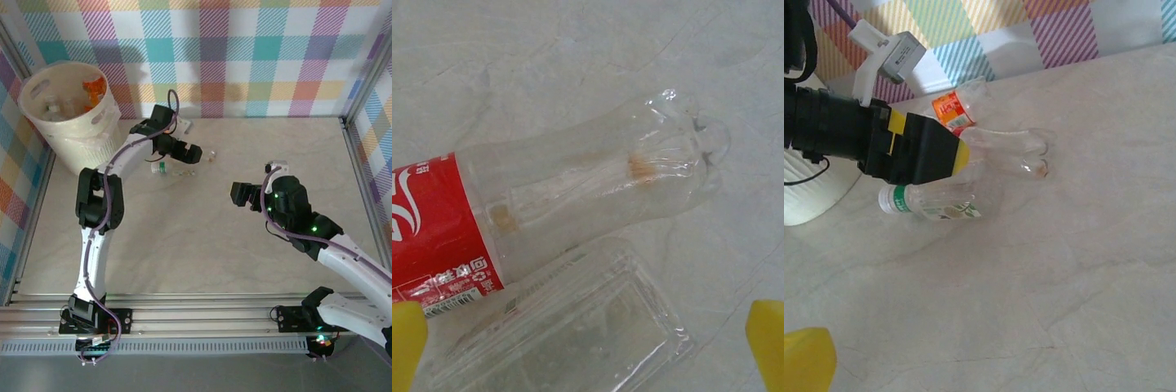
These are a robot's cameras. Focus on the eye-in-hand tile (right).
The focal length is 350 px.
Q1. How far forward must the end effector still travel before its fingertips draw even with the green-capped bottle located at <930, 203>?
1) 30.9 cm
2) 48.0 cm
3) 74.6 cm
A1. 1) 30.9 cm

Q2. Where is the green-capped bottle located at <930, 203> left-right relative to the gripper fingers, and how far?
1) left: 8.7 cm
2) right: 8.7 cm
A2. 1) left: 8.7 cm

